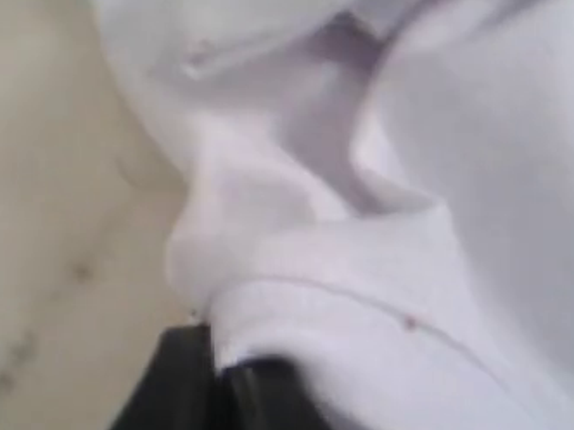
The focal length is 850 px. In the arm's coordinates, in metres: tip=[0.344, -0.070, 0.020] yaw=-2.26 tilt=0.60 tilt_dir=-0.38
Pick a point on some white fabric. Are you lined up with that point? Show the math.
White fabric: pixel (471, 4)
Spot straight below the gripper: (264, 378)
Offset right in the image ≈ 0.041 m
Offset up in the image ≈ 0.067 m
Image right, in the arm's axes = (cos(yaw), sin(yaw)) = (cos(-2.26), sin(-2.26)) = (-0.636, -0.772)
Image up, in the arm's axes = (-sin(yaw), cos(yaw)) = (0.772, -0.636)
Move = offset right × image right + offset up × image up = 0.041 × (-0.636, -0.772) + 0.067 × (0.772, -0.636) = (0.026, -0.074) m
Goal = tip + move = (0.344, -0.070) + (0.026, -0.074) = (0.370, -0.144) m
Distance to move = √(0.026² + (-0.074)²) = 0.078 m
Lined up (within 0.02 m)? 0.078 ≥ 0.02, so no
